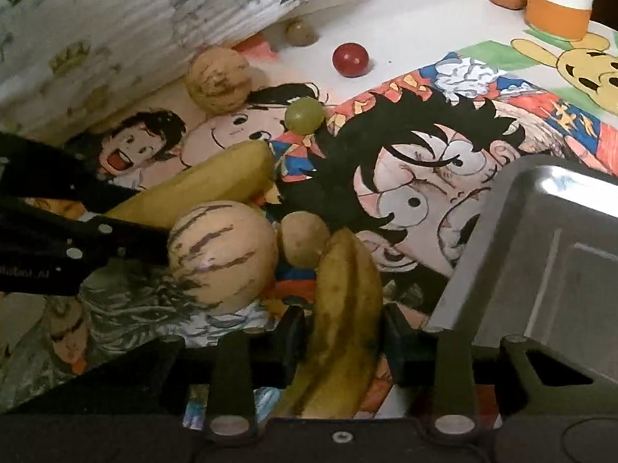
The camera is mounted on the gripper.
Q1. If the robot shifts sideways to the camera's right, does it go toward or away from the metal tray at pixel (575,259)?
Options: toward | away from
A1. toward

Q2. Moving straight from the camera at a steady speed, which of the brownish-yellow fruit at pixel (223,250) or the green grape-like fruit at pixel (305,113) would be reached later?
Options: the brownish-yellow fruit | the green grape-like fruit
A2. the green grape-like fruit

